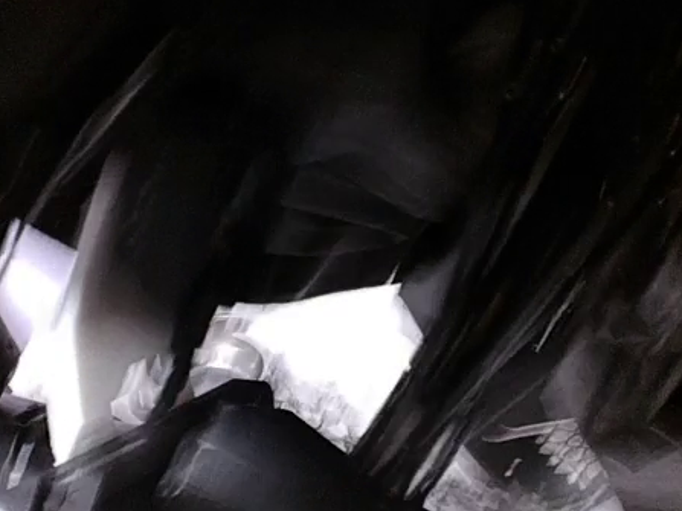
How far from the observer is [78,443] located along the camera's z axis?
0.097 metres

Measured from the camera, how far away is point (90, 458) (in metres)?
0.097

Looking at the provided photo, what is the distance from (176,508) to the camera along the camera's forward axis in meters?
0.101

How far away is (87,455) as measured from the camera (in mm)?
97
